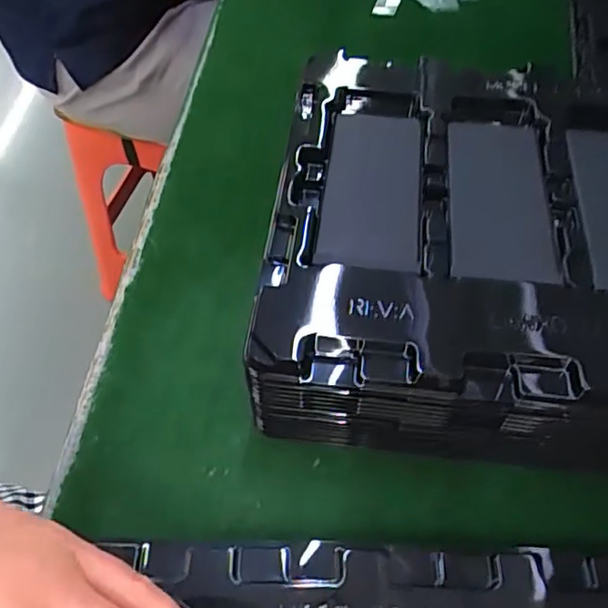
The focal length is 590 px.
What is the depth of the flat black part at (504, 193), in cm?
29.0
